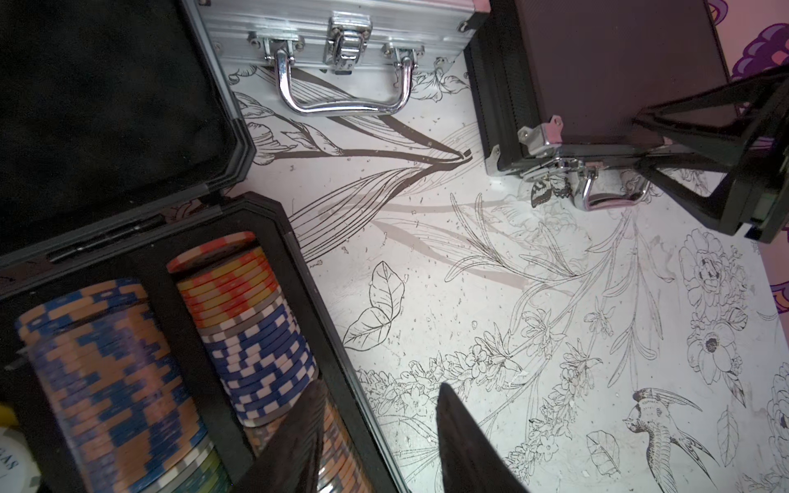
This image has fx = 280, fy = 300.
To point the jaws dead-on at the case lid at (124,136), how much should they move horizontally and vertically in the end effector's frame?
0.117 m left, 0.071 m up.

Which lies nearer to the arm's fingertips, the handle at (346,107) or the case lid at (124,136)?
The case lid.

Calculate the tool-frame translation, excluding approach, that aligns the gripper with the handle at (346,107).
0.027 m left, 0.078 m up.

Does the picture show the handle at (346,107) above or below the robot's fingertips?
Above.

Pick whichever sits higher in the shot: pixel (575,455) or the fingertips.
The fingertips.

